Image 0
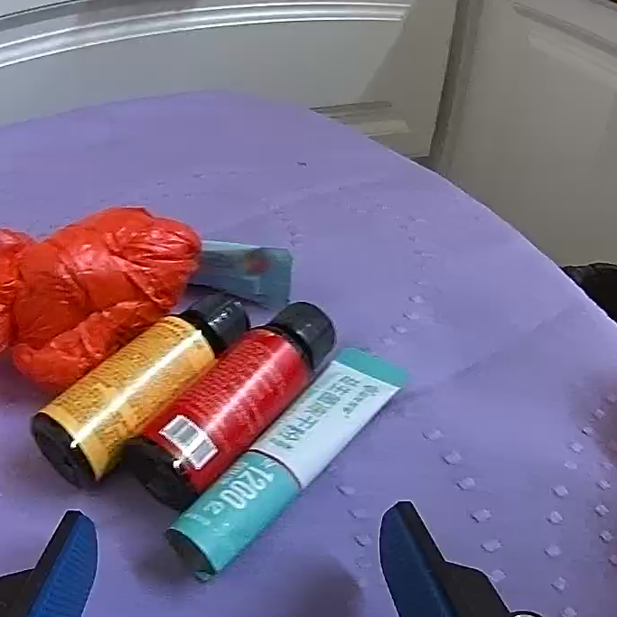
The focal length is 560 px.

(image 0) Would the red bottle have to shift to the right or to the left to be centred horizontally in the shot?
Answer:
right
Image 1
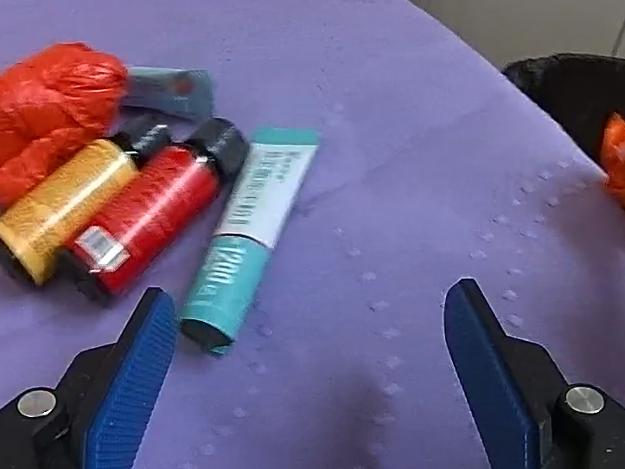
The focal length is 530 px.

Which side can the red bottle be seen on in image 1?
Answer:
left
